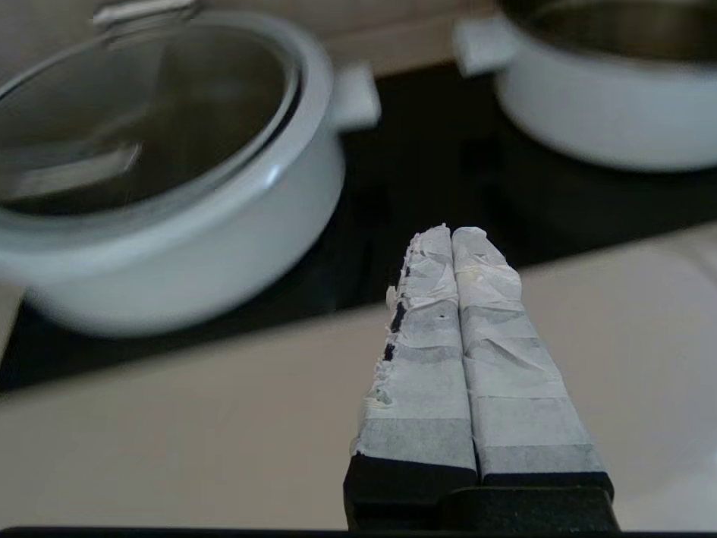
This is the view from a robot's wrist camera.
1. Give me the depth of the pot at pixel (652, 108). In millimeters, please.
402 millimeters
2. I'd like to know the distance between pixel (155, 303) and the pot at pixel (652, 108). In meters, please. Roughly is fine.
0.45 meters
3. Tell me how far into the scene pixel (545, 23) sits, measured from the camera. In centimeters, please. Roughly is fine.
59 centimeters
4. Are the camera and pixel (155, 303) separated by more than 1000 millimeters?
no
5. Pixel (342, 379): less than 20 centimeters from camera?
no
